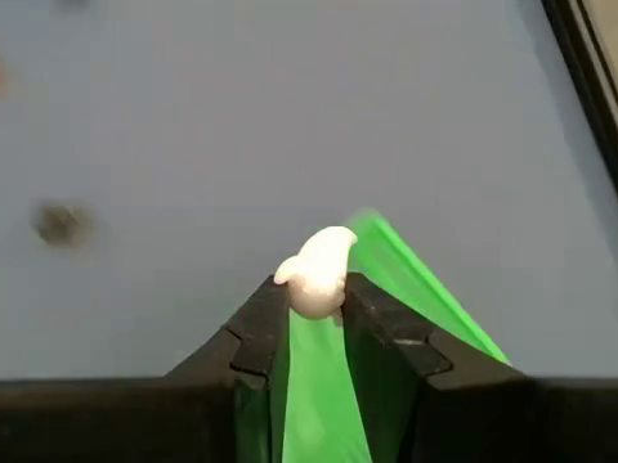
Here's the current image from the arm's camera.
In the real scene, the green tray seen at column 322, row 373 and the spot at pixel column 140, row 175 are separated by 15.6 cm, point to point.
The green tray seen at column 322, row 373 sits 24.6 cm from the camera.
From the camera's viewpoint, the farther of the spot at pixel column 395, row 111 and the spot at pixel column 140, row 175 is the spot at pixel column 395, row 111.
Seen from the camera, the spot at pixel column 52, row 34 lies at a depth of 23.3 cm.
Looking through the camera, the spot at pixel column 223, row 257 is about 24.2 cm away.
The distance from the camera to the spot at pixel column 103, row 283 is 22.0 cm.
